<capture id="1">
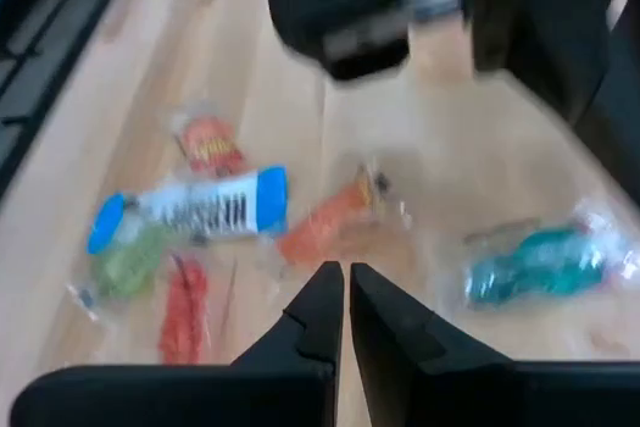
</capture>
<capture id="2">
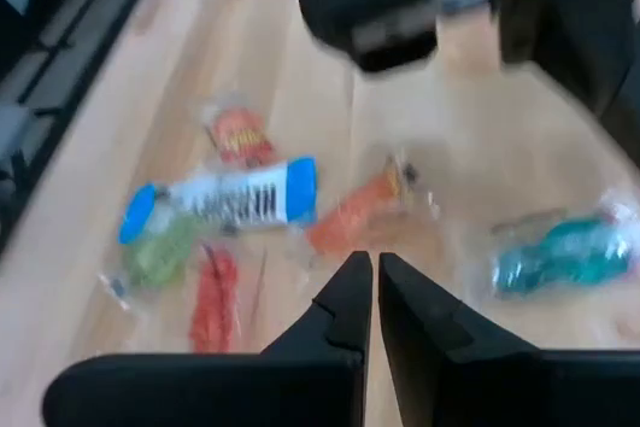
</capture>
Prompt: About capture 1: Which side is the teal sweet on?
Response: Right.

